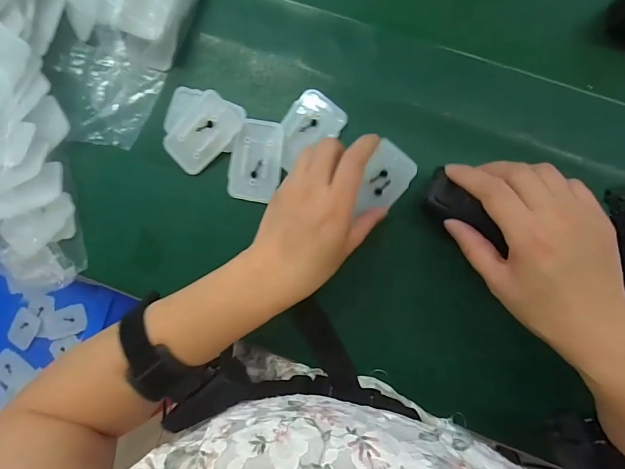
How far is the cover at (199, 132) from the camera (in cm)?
33.8
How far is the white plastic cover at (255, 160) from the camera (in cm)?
33.9
